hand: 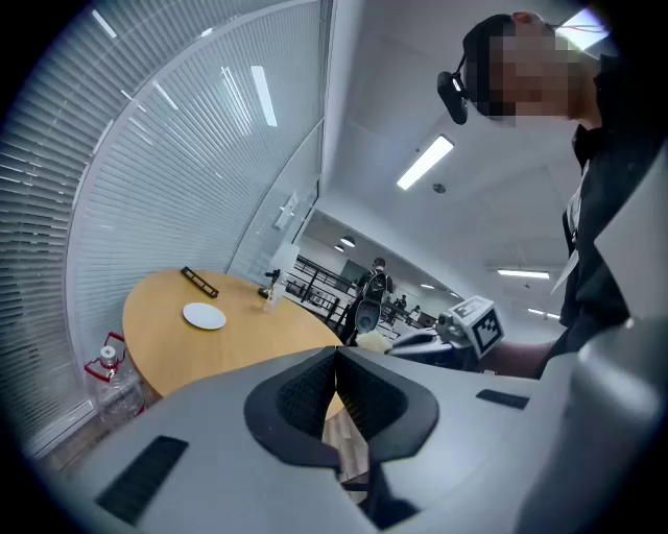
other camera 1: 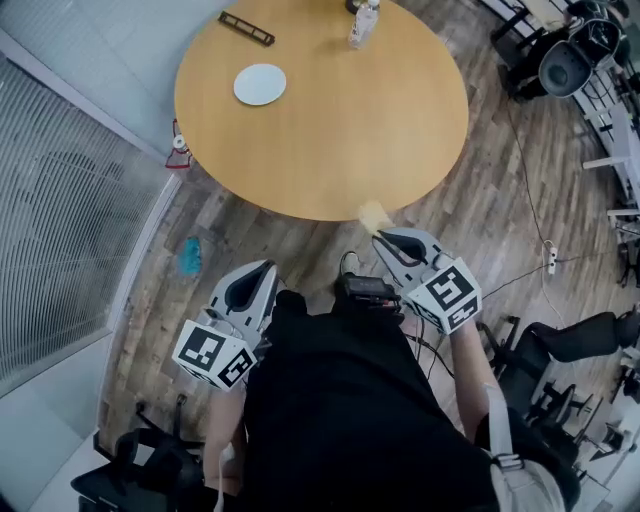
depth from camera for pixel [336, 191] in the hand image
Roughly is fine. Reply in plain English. Close to 3.3 m.
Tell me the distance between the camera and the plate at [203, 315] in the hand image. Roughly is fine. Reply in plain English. Maybe 0.4 m.
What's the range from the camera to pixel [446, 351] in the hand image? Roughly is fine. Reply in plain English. Estimated at 0.2 m.
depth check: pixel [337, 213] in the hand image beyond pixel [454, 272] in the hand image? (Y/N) N.
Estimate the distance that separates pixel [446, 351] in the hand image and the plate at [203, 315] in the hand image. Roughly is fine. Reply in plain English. That's roughly 0.7 m.
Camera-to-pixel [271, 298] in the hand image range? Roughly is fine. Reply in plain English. 0.8 m.
